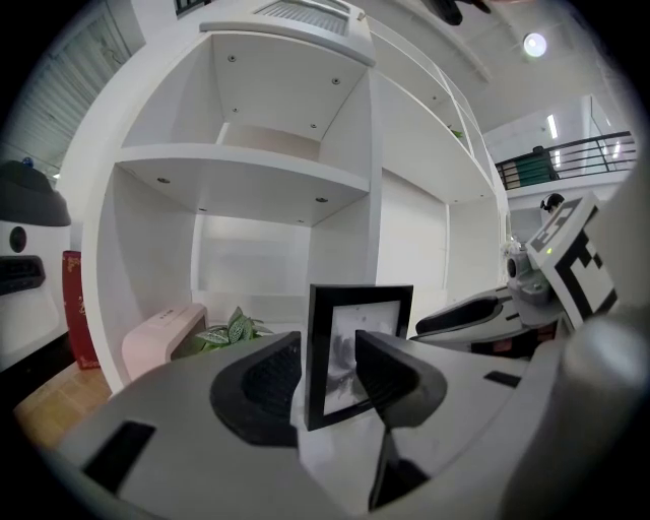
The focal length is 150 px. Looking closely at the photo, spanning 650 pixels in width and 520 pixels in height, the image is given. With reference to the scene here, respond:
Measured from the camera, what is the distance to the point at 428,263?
1.956 feet

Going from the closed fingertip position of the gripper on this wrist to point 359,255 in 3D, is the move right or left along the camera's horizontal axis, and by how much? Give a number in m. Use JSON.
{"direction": "right", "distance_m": 0.025}

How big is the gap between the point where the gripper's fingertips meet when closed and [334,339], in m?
0.014

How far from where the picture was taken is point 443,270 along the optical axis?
642mm

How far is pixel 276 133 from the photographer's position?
34.0cm

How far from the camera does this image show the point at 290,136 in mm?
354

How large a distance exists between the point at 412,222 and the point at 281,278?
52.8 cm

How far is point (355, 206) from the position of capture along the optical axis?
0.168 m

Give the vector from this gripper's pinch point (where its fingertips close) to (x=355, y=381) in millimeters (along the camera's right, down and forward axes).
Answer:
(20, 68, 15)

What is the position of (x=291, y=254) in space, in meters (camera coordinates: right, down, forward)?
(-0.095, -0.010, 0.405)

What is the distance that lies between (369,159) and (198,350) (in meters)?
0.272

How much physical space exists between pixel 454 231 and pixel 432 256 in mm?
194

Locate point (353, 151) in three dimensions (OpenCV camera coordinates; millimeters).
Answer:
(35, -141, 178)

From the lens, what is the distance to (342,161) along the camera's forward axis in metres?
0.211

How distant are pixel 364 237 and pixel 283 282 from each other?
0.999 ft

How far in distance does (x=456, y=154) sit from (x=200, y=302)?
2.456ft

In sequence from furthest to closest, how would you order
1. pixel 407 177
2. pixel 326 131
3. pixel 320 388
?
pixel 407 177
pixel 326 131
pixel 320 388

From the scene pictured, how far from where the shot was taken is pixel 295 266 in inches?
16.08

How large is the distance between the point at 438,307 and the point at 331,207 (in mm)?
696

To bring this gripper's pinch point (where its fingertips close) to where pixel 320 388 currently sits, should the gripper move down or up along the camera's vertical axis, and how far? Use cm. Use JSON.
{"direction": "down", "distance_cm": 5.9}

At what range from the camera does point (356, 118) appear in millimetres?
175

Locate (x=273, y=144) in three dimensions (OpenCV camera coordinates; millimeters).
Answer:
(-151, -319, 360)

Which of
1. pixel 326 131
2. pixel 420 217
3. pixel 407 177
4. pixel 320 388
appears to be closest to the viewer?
pixel 320 388

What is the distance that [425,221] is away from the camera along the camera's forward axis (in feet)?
1.923

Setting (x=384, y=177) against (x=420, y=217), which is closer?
(x=384, y=177)

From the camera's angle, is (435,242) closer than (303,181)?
No
